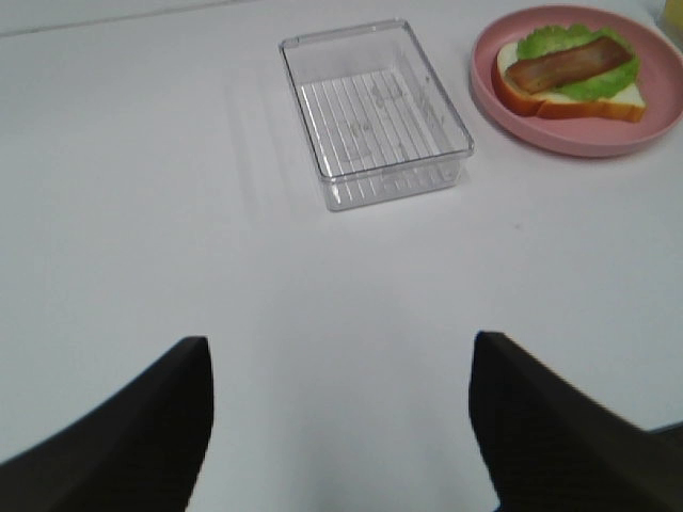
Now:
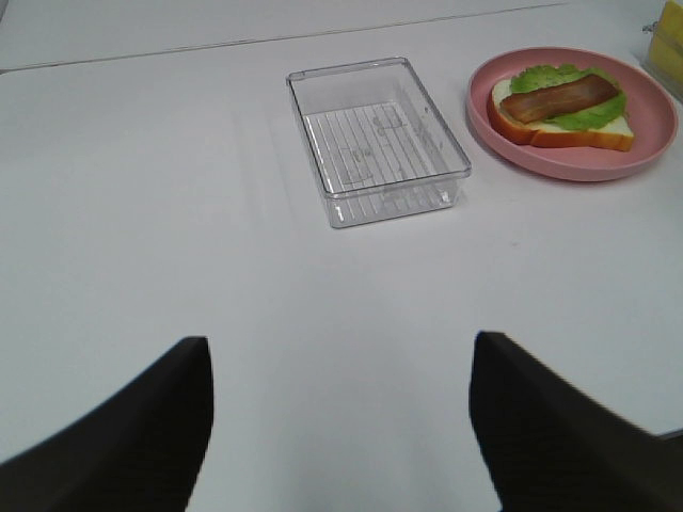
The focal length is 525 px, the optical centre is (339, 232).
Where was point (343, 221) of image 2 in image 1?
[340, 203]
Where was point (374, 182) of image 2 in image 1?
[372, 162]
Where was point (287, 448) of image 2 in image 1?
[287, 445]
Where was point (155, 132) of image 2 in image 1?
[142, 106]
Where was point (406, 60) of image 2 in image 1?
[406, 22]
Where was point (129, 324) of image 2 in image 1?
[123, 318]
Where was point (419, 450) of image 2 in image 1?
[420, 446]
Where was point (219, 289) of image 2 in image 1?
[214, 279]
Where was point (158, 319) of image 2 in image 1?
[153, 312]
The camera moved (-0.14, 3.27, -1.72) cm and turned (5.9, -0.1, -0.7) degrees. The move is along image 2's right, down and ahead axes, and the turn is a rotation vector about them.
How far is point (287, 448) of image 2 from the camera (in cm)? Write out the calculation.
In image 1: (287, 445)
Lens distortion: small
Corrected for the turn = (287, 445) rotated by (-5.9, 0.1, 0.7) degrees = (282, 510)
Shift in y = 510 − 448 = 62 px
Pixels from centre = 510 − 232 = 278 px
Depth = (focal length × move down − pixels from centre × move ahead) ÷ shift = (525 × 3.27 − 278 × (-1.72)) ÷ 62 = (1716.75 − (-478.16)) ÷ 62 = 2194.91 ÷ 62 = 35.4 cm
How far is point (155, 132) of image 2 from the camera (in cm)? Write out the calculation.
In image 1: (142, 106)
Lens distortion: small
Corrected for the turn = (142, 106) rotated by (-5.9, 0.1, 0.7) degrees = (148, 160)
Shift in y = 160 − 132 = 28 px
Pixels from centre = 160 − 232 = -72 px
Depth = (focal length × move down − pixels from centre × move ahead) ÷ shift = (525 × 3.27 − (-72) × (-1.72)) ÷ 28 = (1716.75 − 123.84) ÷ 28 = 1592.91 ÷ 28 = 56.9 cm
